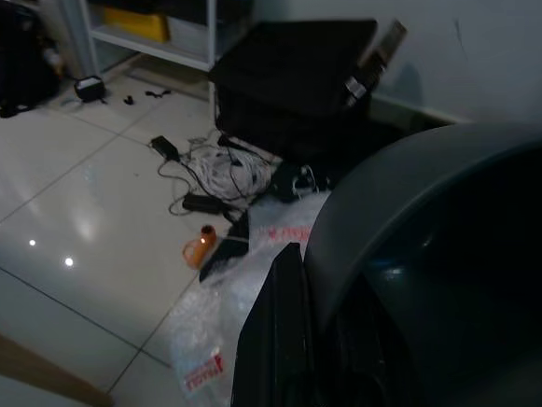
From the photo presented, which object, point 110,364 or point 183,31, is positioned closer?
point 110,364

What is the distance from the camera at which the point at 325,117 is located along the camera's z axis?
98.3cm

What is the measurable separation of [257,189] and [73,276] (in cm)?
53.5

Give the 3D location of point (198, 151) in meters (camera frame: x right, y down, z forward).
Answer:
(-0.239, -0.169, 1.239)

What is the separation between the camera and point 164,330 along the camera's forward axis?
0.833 metres

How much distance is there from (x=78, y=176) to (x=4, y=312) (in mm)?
441

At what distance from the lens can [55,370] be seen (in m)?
0.592

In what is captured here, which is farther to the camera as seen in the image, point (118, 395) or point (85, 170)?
point (85, 170)

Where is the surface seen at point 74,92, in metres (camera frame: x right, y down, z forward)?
(-0.763, -0.428, 1.450)

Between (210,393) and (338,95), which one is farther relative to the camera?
(338,95)

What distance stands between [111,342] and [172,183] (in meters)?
0.491

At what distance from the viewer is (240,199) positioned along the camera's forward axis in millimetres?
1095

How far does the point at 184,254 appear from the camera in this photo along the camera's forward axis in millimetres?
966

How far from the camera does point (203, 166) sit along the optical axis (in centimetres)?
118.7

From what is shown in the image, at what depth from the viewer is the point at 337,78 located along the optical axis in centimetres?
104.2

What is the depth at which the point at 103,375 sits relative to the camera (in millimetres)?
764

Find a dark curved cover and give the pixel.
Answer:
[435, 267]

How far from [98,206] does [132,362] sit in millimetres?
471
